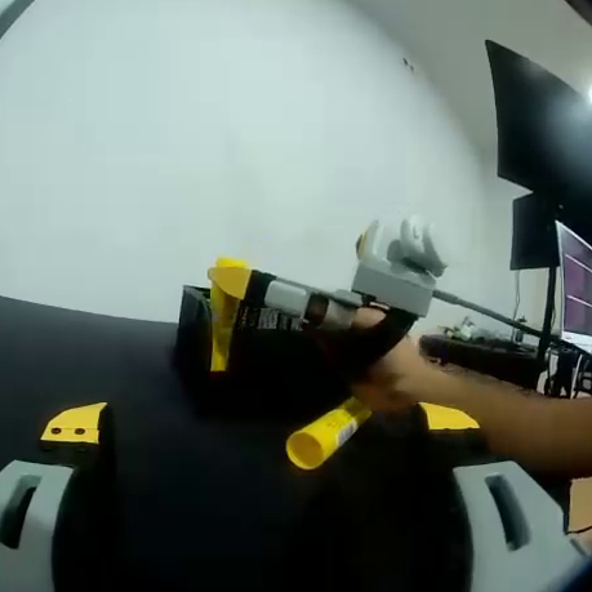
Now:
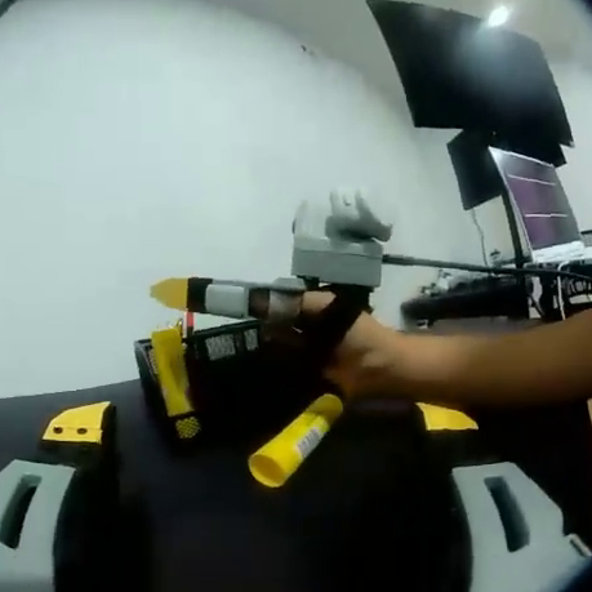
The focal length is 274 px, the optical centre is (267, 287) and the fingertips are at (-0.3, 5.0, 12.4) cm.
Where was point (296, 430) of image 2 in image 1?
[341, 419]
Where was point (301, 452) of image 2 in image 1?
[338, 441]
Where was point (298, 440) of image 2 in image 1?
[340, 429]
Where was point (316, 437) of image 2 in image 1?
[350, 432]
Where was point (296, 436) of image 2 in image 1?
[340, 425]
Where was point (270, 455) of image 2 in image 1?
[314, 438]
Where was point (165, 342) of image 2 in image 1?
[223, 295]
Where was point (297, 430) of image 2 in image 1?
[342, 419]
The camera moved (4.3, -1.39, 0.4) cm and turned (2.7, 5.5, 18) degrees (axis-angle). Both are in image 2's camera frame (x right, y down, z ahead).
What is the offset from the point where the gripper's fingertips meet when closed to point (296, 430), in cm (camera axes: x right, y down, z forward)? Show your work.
Match in image 1: (341, 419)
Lens distortion: too large to triangulate
Depth ≈ 18.1 cm
Right of the camera ≈ 2.1 cm
Down from the camera ≈ 10.5 cm
From the fingertips = (right, down, depth) - fingertips = (2.1, 10.5, 18.1) - (-0.3, 5.0, 12.4) = (2.4, 5.5, 5.7) cm
Between the fingers? no
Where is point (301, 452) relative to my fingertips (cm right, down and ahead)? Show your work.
Match in image 1: (338, 441)
Lens distortion: too large to triangulate
Depth ≈ 16.1 cm
Right of the camera ≈ 2.3 cm
Down from the camera ≈ 11.2 cm
From the fingertips = (right, down, depth) - fingertips = (2.3, 11.2, 16.1) - (-0.3, 5.0, 12.4) = (2.6, 6.2, 3.7) cm
Between the fingers? no
